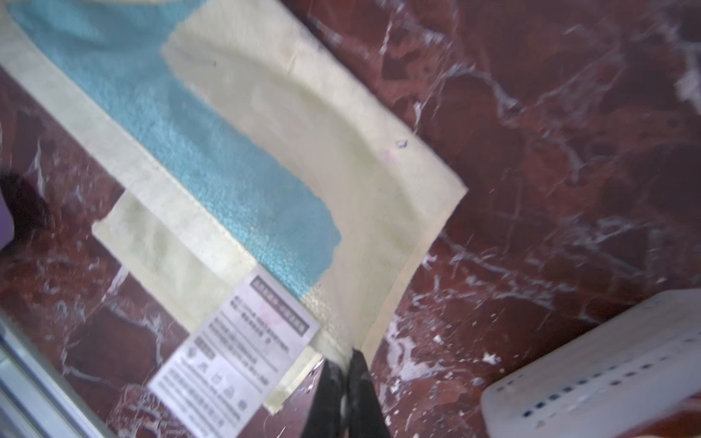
The camera sees the point at x=435, y=16 at a depth of 23 centimetres.
Comparing how far the point at x=94, y=168 and the white care label at x=234, y=353 are from the camera, the nearer is the white care label at x=234, y=353.
From the look of it, the point at x=616, y=39 is 23 centimetres from the camera.
The Euclidean distance from the point at x=512, y=226 to the point at x=567, y=322 measures 10 centimetres.
From the viewpoint of this photo, the point at x=96, y=200 is 25 centimetres away.
